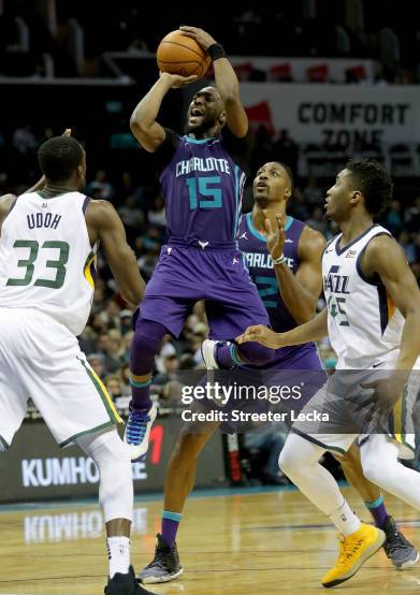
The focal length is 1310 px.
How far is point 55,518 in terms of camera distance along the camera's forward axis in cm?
1172

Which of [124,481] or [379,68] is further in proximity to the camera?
[379,68]

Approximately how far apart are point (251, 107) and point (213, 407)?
17283 mm

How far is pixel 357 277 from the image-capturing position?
6.79m

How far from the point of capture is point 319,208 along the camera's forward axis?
22.4 m

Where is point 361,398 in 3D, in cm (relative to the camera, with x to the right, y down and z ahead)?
(78, 53, 676)

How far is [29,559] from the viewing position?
340 inches

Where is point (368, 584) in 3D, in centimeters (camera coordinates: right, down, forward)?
(85, 154, 700)

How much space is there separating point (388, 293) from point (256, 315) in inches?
41.0

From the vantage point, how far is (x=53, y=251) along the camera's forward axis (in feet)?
20.2

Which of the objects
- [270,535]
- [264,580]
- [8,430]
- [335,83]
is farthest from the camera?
[335,83]

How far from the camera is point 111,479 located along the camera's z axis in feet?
19.8

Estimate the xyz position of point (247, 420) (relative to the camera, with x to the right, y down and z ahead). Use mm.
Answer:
(329, 1077, 11435)

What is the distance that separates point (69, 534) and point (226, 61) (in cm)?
442

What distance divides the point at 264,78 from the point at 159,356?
424 inches

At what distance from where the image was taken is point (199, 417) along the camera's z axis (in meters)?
7.55

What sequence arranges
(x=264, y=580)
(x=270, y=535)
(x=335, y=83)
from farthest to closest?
(x=335, y=83)
(x=270, y=535)
(x=264, y=580)

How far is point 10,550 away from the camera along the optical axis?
9191 millimetres

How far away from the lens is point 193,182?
7462 mm

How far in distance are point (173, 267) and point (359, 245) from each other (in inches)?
47.0

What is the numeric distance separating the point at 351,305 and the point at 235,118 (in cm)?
138

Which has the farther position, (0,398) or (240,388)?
(240,388)

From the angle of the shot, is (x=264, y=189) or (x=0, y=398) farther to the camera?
(x=264, y=189)
